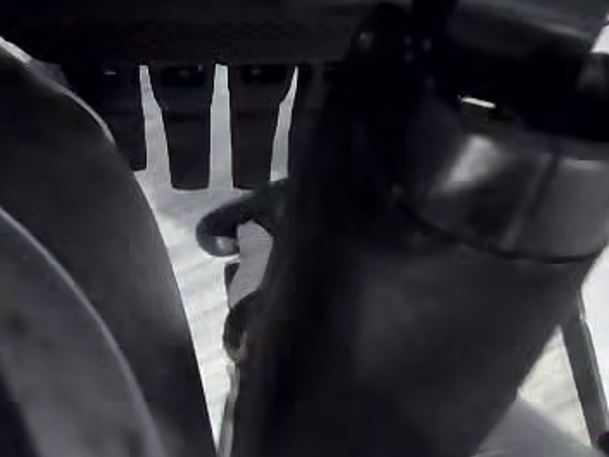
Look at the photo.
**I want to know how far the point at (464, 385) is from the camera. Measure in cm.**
6.3 centimeters

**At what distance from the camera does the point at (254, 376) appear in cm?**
7.3 centimeters

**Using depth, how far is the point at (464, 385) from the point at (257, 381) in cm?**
2.7 centimeters

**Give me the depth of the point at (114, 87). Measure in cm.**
12.5 centimeters

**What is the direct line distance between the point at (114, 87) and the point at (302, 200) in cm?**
8.5 centimeters

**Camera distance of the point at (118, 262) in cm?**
8.3 centimeters

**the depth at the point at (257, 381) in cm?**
7.2 centimeters

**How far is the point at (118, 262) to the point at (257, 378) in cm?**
3.0 centimeters

